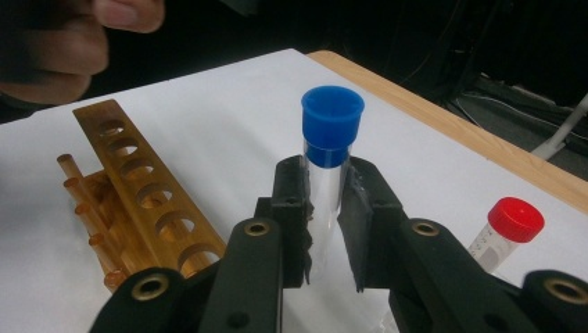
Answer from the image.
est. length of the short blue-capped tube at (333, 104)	1.9 centimeters
